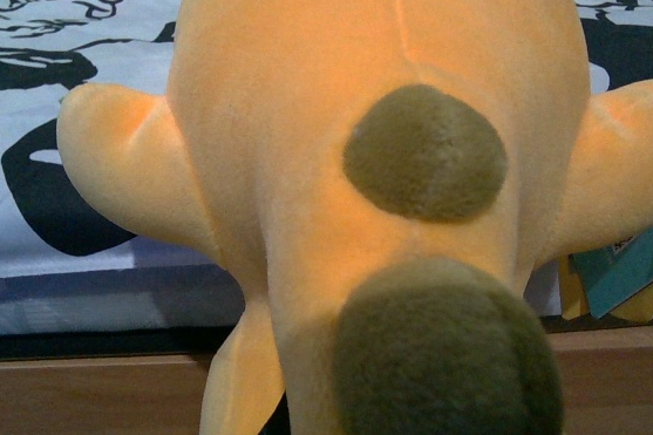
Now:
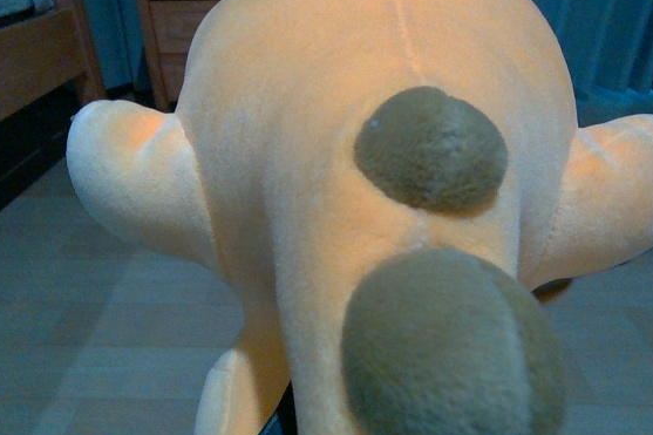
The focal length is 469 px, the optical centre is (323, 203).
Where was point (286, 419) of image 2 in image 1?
on the gripper
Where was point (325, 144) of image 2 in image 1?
moved
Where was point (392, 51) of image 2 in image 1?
moved
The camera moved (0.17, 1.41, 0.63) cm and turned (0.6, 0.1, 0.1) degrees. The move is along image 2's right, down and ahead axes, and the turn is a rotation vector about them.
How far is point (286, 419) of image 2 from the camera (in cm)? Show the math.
Same point in image 1: it moves with the camera, so can't triangulate
Estimated depth ≈ 6.9 cm
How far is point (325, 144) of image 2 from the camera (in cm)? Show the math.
Same point in image 1: it moved, so can't triangulate
Estimated depth ≈ 7.0 cm
